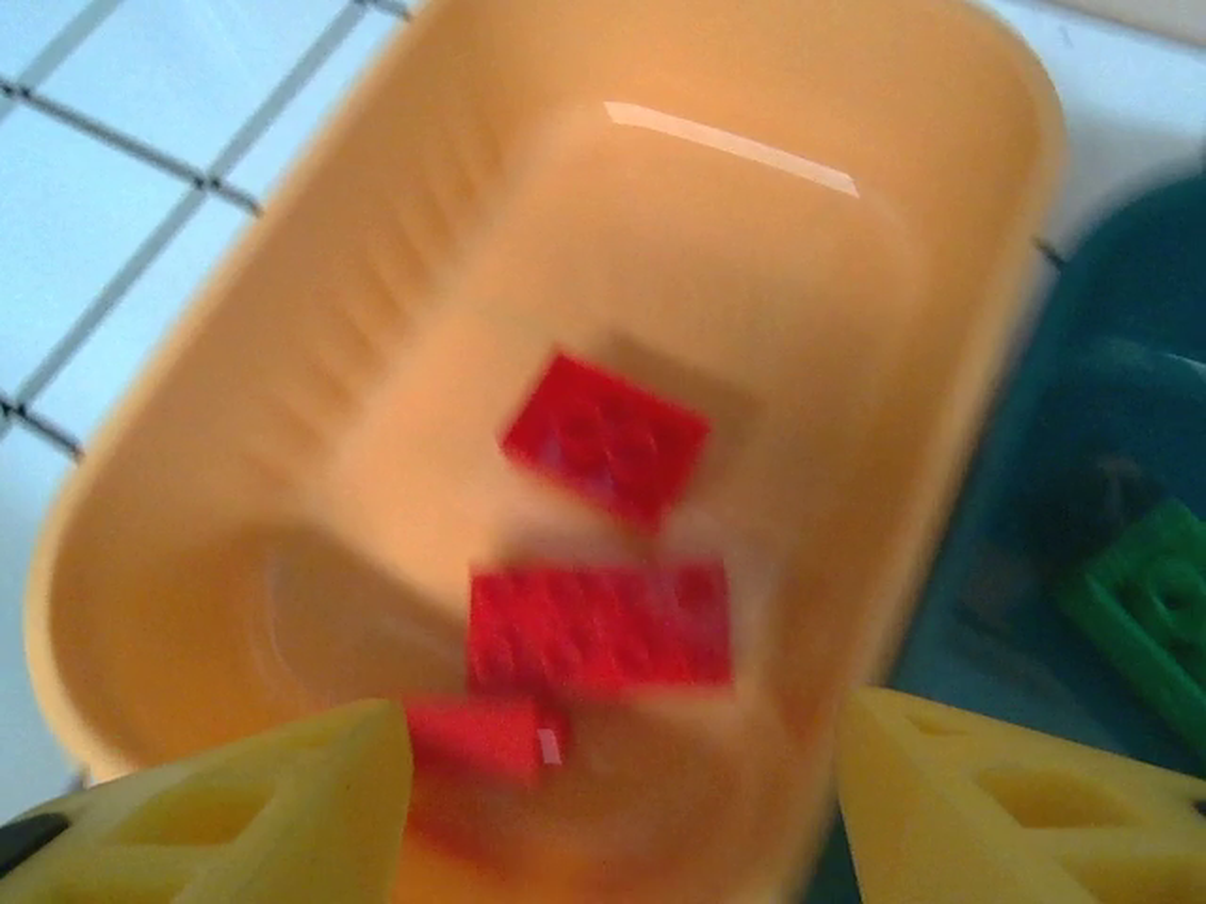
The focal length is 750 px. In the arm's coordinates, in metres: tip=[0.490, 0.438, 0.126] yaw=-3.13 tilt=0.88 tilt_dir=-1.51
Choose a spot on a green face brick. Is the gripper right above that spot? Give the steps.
Green face brick: at (1137, 597)
Where the gripper would land: (642, 758)
Gap right in the image ≈ 0.116 m
Gap up in the image ≈ 0.033 m
Image right, in the arm's axes = (cos(yaw), sin(yaw)) = (cos(-3.13), sin(-3.13)) = (-1.000, -0.012)
Image up, in the arm's axes = (-sin(yaw), cos(yaw)) = (0.012, -1.000)
Move = gap right · image right + gap up · image up = 0.116 · (-1.000, -0.012) + 0.033 · (0.012, -1.000) = (-0.116, -0.034) m
New position = tip + move = (0.490, 0.438) + (-0.116, -0.034) = (0.374, 0.404) m
Distance to move = √((-0.116)² + (-0.034)²) = 0.121 m
Lined up (within 0.02 m)? 0.121 ≥ 0.02, so no
